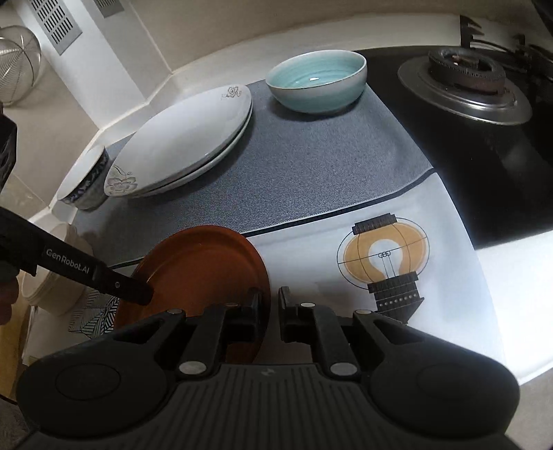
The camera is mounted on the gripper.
For this image, is the camera closer to pixel 120,338 or not, when compared with pixel 366,100?
A. Yes B. No
A. Yes
which of pixel 218,98 and pixel 365,353 does the camera see from farther away
A. pixel 365,353 B. pixel 218,98
B. pixel 218,98
In this image, is pixel 75,152 over 80 centimeters away from the camera?
A. Yes B. No
B. No
Let me know whether pixel 488,285 is farther from the camera than 5.8 centimeters.
A. No B. Yes
B. Yes
How distant is pixel 120,338 from pixel 366,100?
A. 16.6 centimeters B. 58.8 centimeters C. 31.2 centimeters
C. 31.2 centimeters
